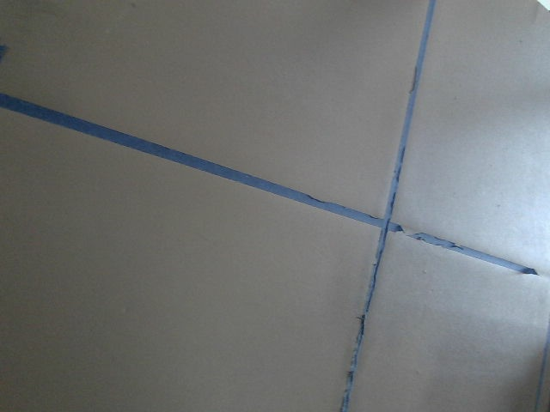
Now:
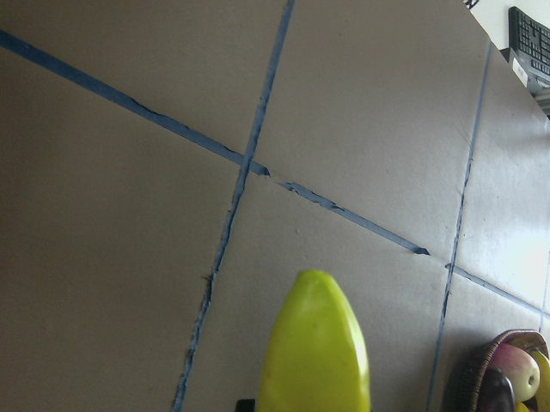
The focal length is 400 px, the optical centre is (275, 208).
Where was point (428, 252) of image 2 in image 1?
[535, 272]
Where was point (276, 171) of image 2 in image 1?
[407, 226]
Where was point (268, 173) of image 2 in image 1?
[401, 229]
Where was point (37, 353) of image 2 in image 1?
[262, 380]
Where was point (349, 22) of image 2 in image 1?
[463, 83]
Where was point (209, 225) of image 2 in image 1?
[361, 278]
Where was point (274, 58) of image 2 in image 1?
[403, 134]
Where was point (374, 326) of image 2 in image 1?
[488, 341]
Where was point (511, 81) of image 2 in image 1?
out of view
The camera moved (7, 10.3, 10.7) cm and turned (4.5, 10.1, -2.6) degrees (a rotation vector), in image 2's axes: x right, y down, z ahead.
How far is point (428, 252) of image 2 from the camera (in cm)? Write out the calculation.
Match in image 1: (535, 272)
Lens distortion: small
Corrected for the turn = (535, 272) rotated by (-4.5, -10.1, 2.6) degrees = (444, 307)
Shift in y = 307 - 252 = 55 px
Pixels from centre = 307 - 208 = 99 px
Depth = (focal length * move down - pixels from centre * move ahead) / shift = (400 * 10.3 - 99 * 10.7) / 55 = (4120 - 1059.3) / 55 = 3060.7 / 55 = 55.6 cm
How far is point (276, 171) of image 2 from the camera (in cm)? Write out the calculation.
Match in image 1: (407, 226)
Lens distortion: small
Corrected for the turn = (407, 226) rotated by (-4.5, -10.1, 2.6) degrees = (331, 261)
Shift in y = 261 - 171 = 90 px
Pixels from centre = 261 - 208 = 53 px
Depth = (focal length * move down - pixels from centre * move ahead) / shift = (400 * 10.3 - 53 * 10.7) / 90 = (4120 - 567.1) / 90 = 3552.9 / 90 = 39.5 cm
